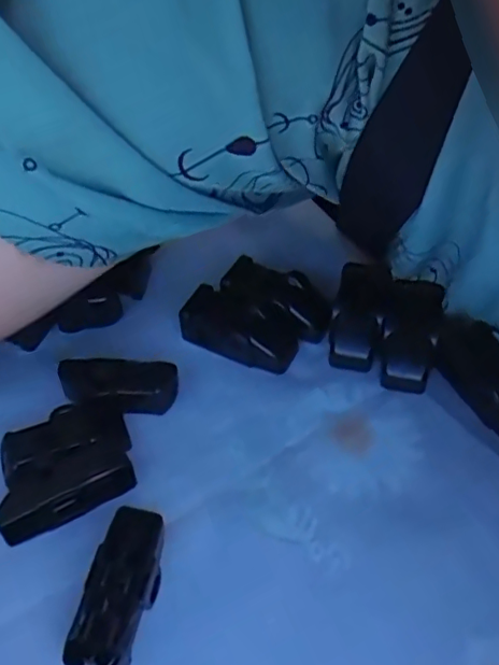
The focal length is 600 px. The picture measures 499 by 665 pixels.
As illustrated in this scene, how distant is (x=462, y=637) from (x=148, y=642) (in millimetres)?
97

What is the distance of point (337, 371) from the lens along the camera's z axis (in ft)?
0.838

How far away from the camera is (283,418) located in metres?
0.241

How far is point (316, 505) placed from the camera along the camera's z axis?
214mm

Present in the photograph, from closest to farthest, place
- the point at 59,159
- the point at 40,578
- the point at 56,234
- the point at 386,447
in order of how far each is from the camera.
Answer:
the point at 59,159, the point at 56,234, the point at 40,578, the point at 386,447

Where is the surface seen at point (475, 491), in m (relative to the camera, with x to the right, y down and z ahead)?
(0.080, 0.056, 0.215)

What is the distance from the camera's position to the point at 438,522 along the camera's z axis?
20.8 centimetres

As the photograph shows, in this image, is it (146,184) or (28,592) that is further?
(28,592)

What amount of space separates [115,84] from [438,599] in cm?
17.9

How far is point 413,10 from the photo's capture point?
15.2cm

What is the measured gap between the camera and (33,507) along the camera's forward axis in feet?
0.651

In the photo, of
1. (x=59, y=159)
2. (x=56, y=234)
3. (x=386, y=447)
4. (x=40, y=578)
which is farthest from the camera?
(x=386, y=447)

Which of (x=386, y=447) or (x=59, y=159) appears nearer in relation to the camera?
(x=59, y=159)

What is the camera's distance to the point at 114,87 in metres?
0.152

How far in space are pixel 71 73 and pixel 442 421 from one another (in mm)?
178

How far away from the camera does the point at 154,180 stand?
0.557 feet

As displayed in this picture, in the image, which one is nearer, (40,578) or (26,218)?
(26,218)

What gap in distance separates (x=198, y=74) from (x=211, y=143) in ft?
0.065

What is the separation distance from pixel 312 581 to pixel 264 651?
0.086 ft

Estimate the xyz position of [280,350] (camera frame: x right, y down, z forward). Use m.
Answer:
(0.013, 0.008, 0.257)

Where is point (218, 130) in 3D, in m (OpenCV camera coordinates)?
(-0.009, -0.056, 0.166)

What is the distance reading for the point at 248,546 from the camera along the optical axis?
8.09 inches

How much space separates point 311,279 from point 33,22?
15.8 centimetres
